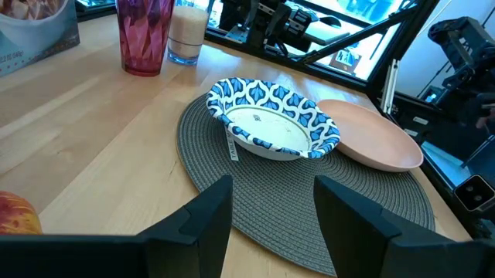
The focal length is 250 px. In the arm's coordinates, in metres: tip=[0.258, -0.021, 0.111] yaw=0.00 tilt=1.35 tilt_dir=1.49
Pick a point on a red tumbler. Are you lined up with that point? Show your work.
Red tumbler: pixel (143, 15)
Where the gripper would land if lowered vertically: below the image
Offset right in the image ~ -0.161 m
Offset up in the image ~ 0.308 m
Image right, in the arm's axes = (cos(yaw), sin(yaw)) = (cos(0.00), sin(0.00)) = (1.000, 0.000)
Image up, in the arm's axes = (-sin(yaw), cos(yaw)) = (0.000, 1.000)
Move = offset right * image right + offset up * image up = -0.161 * (1.000, 0.000) + 0.308 * (0.000, 1.000) = (-0.161, 0.308) m
Target = tip + move = (0.258, -0.021) + (-0.161, 0.308) = (0.097, 0.287) m
Distance to move = sqrt((-0.161)**2 + 0.308**2) = 0.348 m
Lined up (within 0.02 m)? 0.348 >= 0.02, so no
